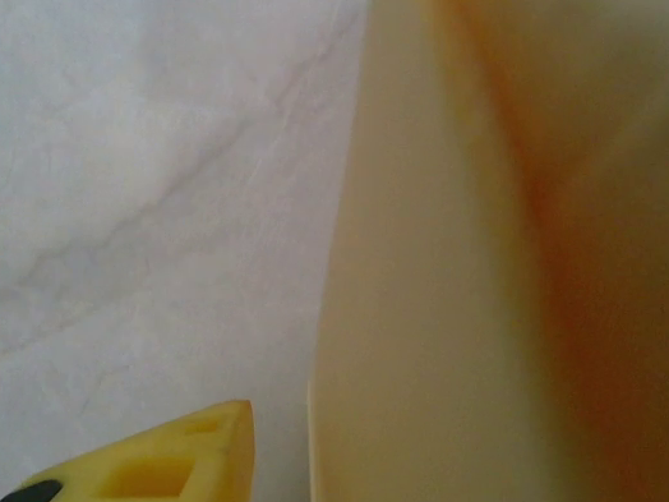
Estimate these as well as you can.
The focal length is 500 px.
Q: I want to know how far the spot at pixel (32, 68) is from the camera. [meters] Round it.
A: 0.13 meters
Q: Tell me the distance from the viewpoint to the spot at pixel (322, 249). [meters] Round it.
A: 0.13 meters
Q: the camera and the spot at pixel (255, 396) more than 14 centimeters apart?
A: No
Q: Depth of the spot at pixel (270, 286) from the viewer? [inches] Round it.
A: 5 inches
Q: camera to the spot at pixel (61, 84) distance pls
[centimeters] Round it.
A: 13 centimeters
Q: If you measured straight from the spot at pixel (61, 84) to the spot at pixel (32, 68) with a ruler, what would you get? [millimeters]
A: 10 millimeters
